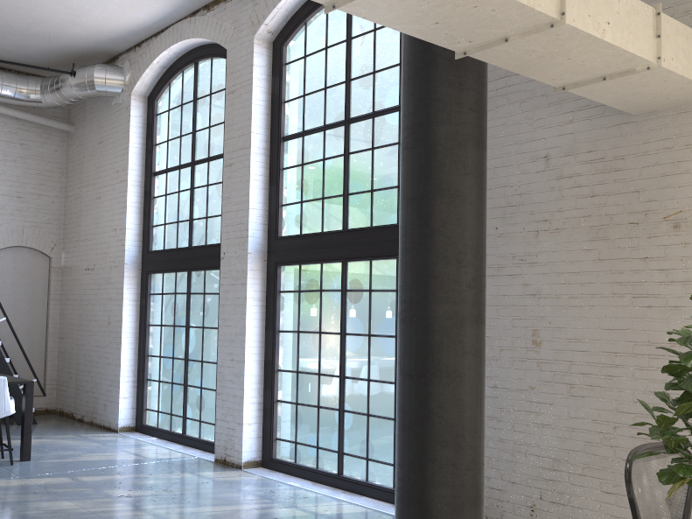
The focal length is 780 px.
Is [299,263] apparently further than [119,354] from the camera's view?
No

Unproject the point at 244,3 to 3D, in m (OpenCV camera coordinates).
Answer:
(-1.15, -2.91, 8.80)

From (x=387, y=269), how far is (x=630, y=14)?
12.0ft

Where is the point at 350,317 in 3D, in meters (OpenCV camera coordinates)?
(0.04, 0.57, 7.59)

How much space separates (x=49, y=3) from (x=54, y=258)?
14.4 feet

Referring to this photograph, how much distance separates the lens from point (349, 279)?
7634 millimetres

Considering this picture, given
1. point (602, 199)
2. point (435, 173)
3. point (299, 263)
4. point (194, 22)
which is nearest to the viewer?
point (435, 173)

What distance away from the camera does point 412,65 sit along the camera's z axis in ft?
15.5

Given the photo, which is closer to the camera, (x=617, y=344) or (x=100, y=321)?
(x=617, y=344)

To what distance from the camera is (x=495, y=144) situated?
6005 millimetres

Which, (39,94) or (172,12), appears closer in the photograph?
(172,12)

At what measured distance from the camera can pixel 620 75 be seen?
4300 mm

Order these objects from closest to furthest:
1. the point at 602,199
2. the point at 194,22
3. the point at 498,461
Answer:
the point at 602,199, the point at 498,461, the point at 194,22

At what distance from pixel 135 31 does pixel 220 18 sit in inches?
72.0

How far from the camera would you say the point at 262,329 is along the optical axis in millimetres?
8510

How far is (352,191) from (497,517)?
338 cm

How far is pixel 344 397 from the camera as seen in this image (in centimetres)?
757

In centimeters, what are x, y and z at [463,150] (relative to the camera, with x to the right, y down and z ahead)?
(69, -64, 459)

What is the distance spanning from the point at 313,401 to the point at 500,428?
2.60 meters

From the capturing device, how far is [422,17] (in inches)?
139

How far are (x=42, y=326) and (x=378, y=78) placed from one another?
7530 millimetres

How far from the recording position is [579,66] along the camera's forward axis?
4.19 m

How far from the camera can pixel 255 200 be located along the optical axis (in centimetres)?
851
